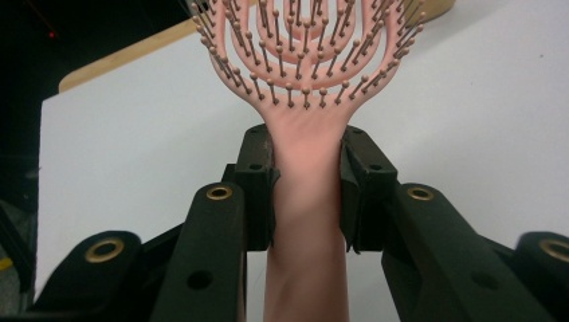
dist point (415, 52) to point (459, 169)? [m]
0.130 meters

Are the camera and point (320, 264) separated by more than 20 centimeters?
no

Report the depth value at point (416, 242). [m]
0.061 meters

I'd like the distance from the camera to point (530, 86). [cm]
21.1 centimeters

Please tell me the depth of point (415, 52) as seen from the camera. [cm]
26.1 centimeters

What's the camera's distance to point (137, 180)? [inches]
9.0 inches

